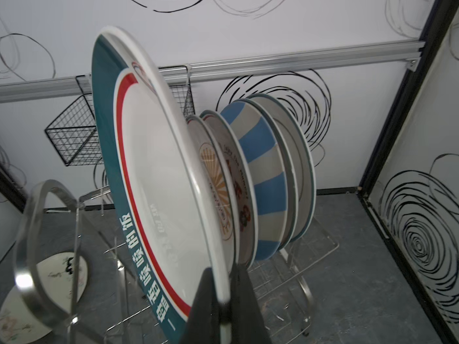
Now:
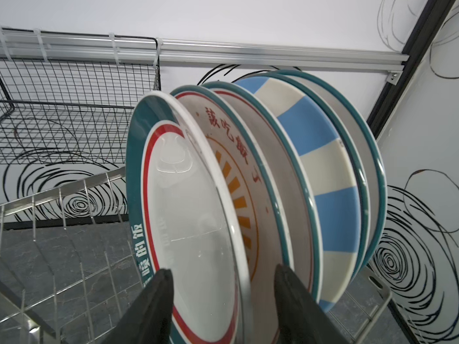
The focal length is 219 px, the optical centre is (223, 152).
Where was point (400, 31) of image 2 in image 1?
[413, 18]
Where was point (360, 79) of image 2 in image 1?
[377, 70]
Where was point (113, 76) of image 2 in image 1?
hidden
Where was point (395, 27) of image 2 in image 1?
[408, 16]
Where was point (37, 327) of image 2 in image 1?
[123, 267]
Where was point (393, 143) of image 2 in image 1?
[418, 127]
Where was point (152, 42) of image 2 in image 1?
[183, 69]
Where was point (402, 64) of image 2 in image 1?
[420, 50]
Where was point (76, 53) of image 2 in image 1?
hidden
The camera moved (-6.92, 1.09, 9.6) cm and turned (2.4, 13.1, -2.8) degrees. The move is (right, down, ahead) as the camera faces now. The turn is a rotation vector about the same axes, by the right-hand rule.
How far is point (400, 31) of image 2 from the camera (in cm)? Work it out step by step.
In image 1: (413, 18)
Lens distortion: small, but non-square pixels can throw off triangulation
Depth: about 45.2 cm
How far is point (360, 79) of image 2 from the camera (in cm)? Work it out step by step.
In image 1: (377, 70)
Lens distortion: small, but non-square pixels can throw off triangulation
Depth: about 50.0 cm
